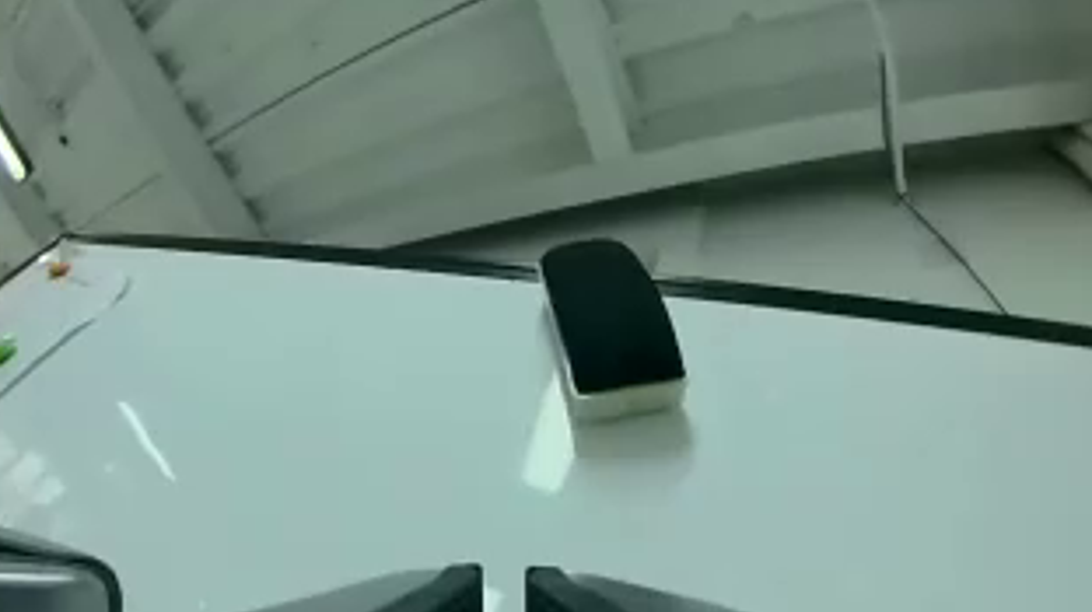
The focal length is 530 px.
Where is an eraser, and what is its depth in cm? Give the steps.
Position in the image: (614, 326)
Edges: (550, 341), (670, 314)
Size in pixels = √((670 - 550)² + (341 - 314)²) = 123 px
True size ≈ 5.7 cm
Depth = focal length × true size / size in pixels = 530 × 5.7 / 123 = 24.6 cm
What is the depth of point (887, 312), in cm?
27.9
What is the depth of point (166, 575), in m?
0.198
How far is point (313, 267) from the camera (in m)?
0.396
